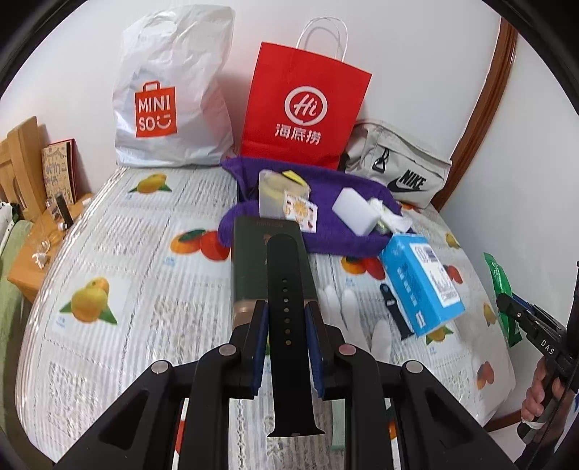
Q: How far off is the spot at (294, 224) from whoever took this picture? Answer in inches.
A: 10.3
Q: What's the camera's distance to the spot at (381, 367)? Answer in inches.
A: 2.8
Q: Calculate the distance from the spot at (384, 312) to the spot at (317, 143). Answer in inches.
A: 14.1
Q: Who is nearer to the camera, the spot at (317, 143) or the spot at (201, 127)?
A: spot at (201, 127)
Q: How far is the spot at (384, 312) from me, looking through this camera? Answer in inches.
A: 11.3
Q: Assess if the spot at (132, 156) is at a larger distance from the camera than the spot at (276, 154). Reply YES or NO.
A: NO.
